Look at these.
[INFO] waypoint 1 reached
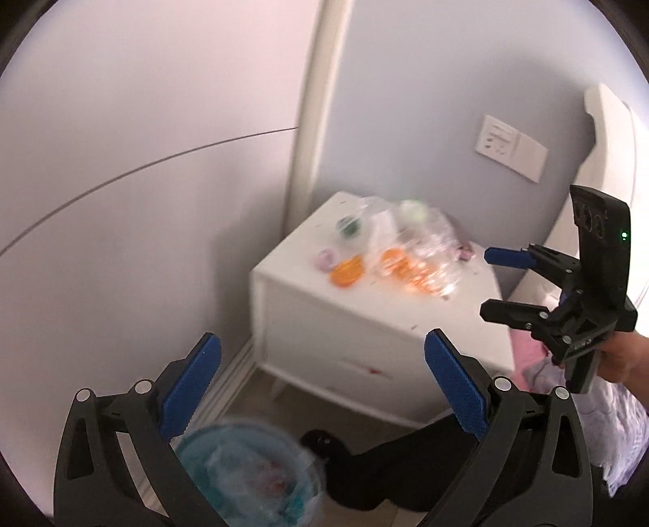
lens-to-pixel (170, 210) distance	26.3 cm
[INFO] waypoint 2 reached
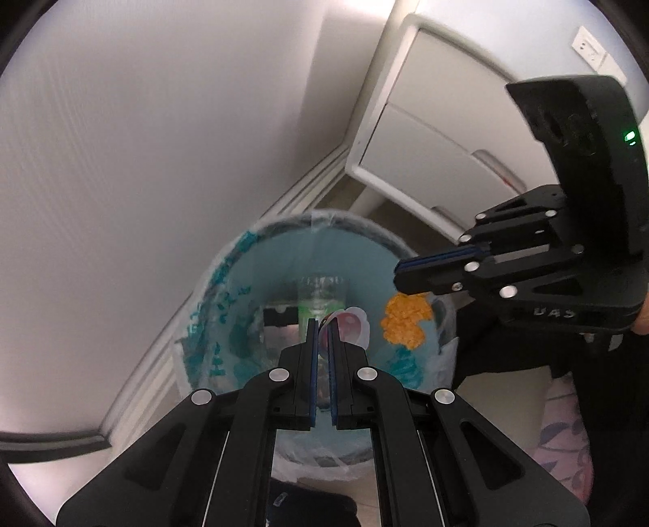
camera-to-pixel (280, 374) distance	7.6 cm
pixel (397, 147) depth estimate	32.0 cm
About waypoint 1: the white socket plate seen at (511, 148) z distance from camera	35.0 cm
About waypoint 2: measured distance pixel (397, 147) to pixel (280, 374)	34.2 cm
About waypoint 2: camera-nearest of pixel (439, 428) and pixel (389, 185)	Pixel (439, 428)
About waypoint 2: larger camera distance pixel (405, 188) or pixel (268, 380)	Pixel (405, 188)
